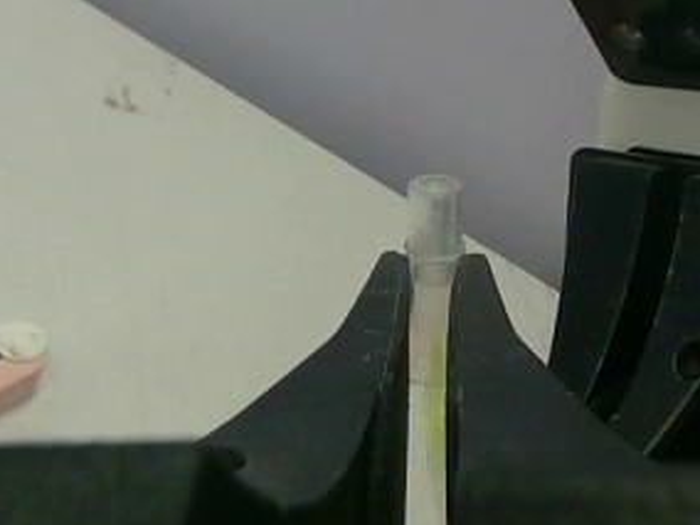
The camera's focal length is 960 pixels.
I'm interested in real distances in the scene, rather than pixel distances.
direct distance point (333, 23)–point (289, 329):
29.5 centimetres
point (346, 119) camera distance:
83.4 centimetres
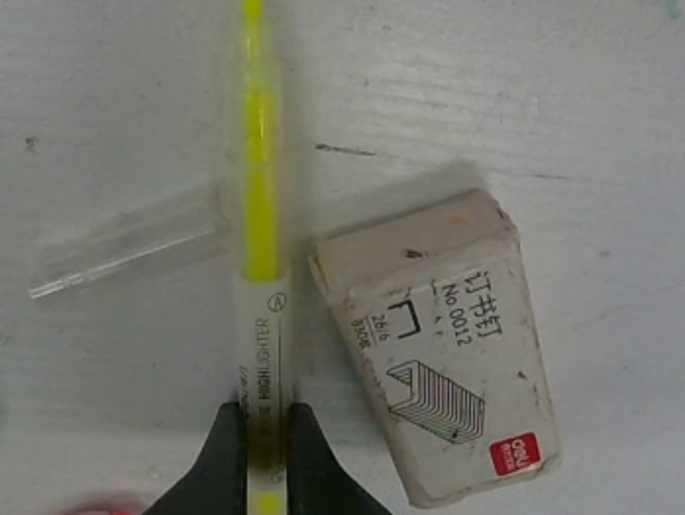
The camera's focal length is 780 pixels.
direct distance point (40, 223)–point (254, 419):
5.2 centimetres
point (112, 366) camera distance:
13.9 centimetres
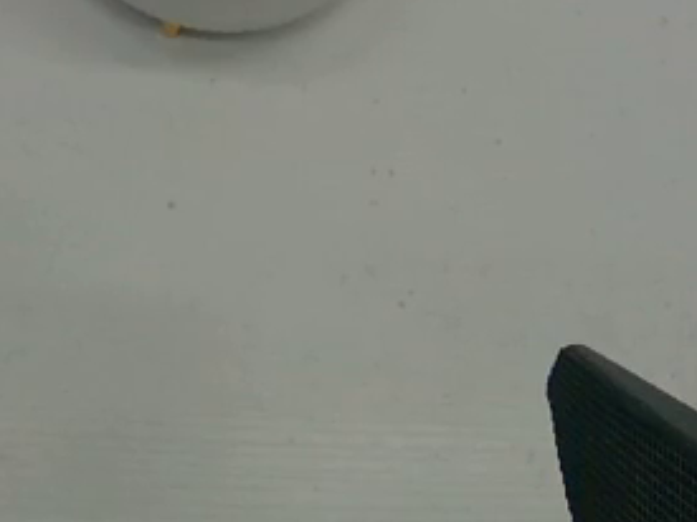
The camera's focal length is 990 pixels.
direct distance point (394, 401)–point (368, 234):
7.0 centimetres
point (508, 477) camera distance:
39.3 centimetres
